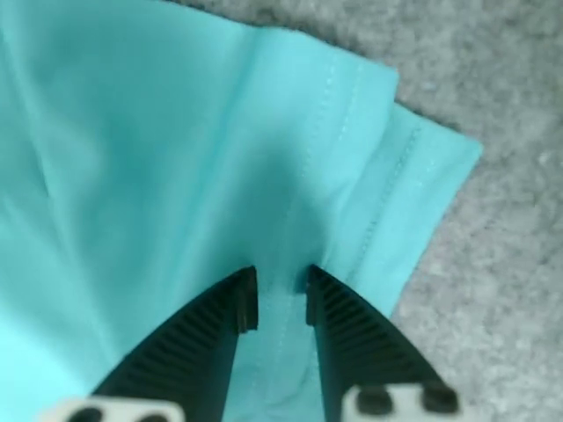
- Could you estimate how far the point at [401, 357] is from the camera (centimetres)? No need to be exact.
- 9 cm
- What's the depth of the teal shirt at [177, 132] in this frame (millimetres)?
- 106 mm
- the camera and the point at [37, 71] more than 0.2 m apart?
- no
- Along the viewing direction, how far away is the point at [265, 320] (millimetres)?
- 127 mm
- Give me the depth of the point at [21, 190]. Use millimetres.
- 112 mm
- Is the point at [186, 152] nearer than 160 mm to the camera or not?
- yes
